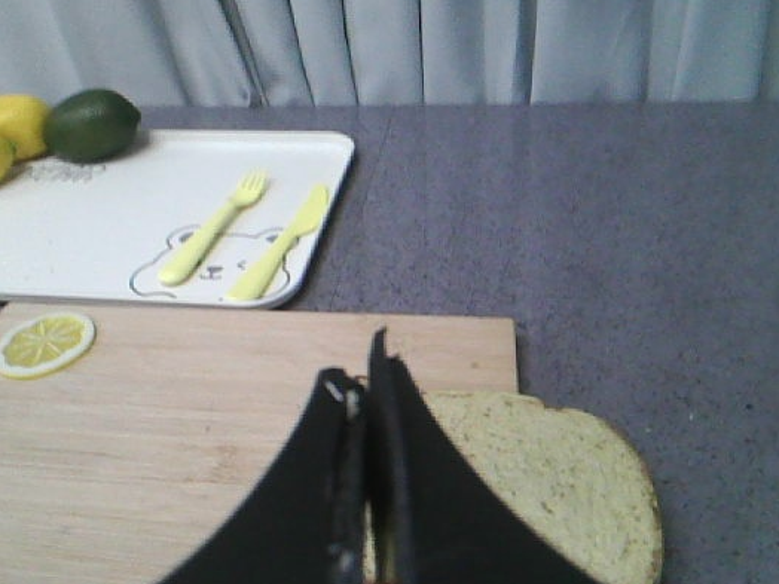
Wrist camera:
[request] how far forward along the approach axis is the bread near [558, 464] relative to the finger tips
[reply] The approach-axis offset between the TCP and the bread near [558, 464] is 0.170 m.
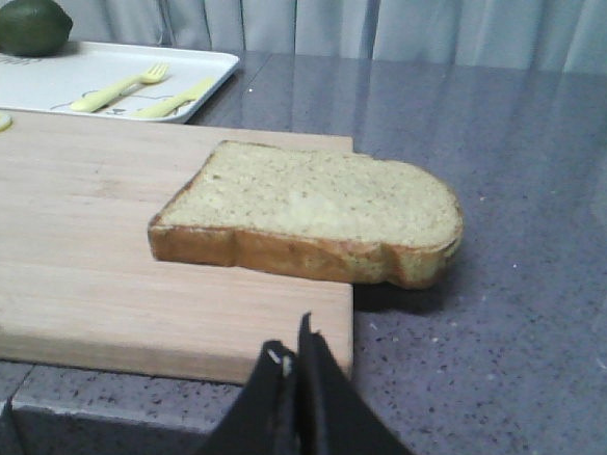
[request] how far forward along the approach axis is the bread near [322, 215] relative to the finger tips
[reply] The approach-axis offset between the TCP and the bread near [322, 215] is 0.135 m.
